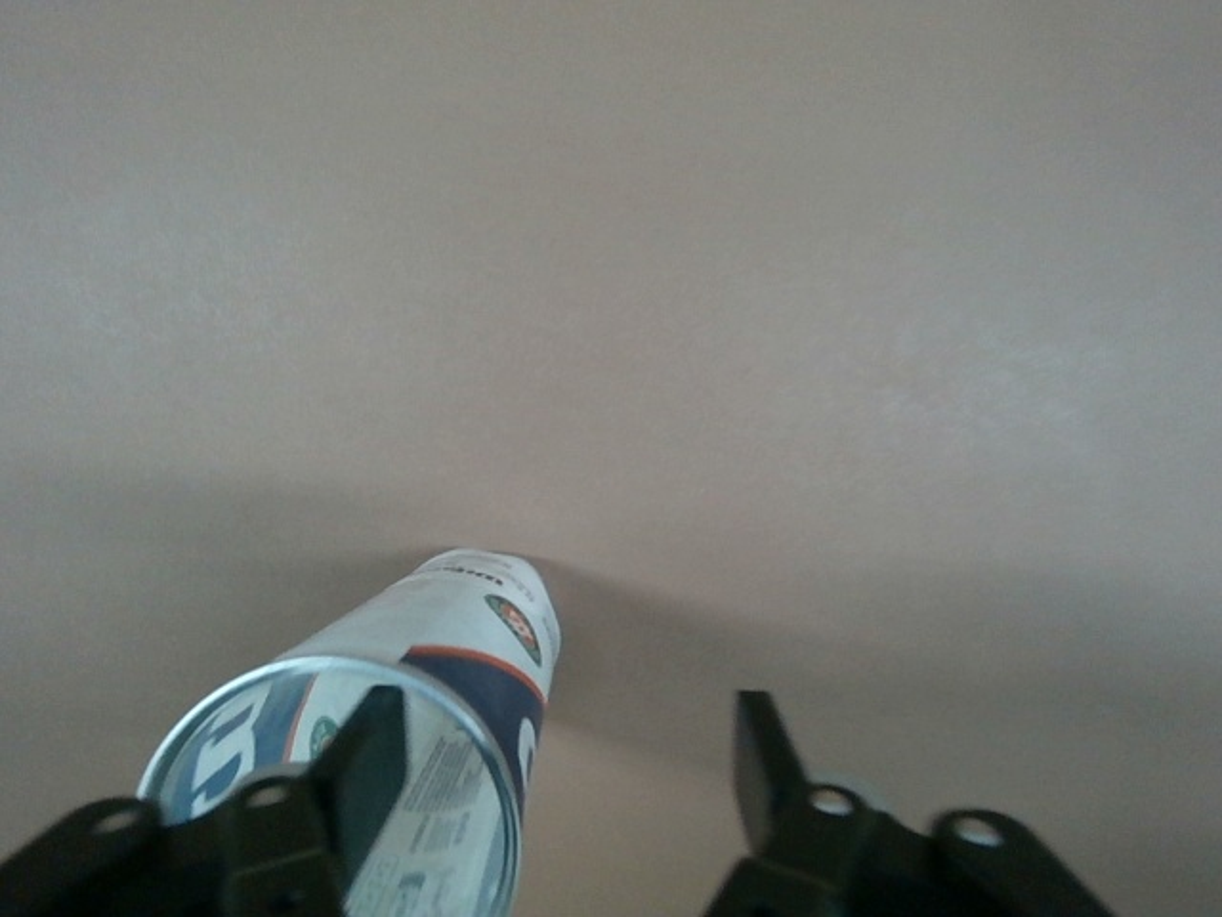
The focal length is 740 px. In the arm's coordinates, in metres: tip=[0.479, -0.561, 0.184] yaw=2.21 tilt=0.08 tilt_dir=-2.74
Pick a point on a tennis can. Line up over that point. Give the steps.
Tennis can: at (451, 795)
Spot straight below the gripper: (589, 591)
Gap right in the image ≈ -0.030 m
Gap up in the image ≈ -0.017 m
Image right, in the arm's axes = (cos(yaw), sin(yaw)) = (cos(2.21), sin(2.21)) = (-0.597, 0.803)
Image up, in the arm's axes = (-sin(yaw), cos(yaw)) = (-0.803, -0.597)
Move = gap right × image right + gap up × image up = -0.030 × (-0.597, 0.803) + (-0.017) × (-0.803, -0.597) = (0.032, -0.014) m
Goal = tip + move = (0.479, -0.561) + (0.032, -0.014) = (0.511, -0.575) m
Length of the move = √(0.032² + (-0.014)²) = 0.035 m
Lined up already (within 0.02 m)? 0.035 ≥ 0.02, so no
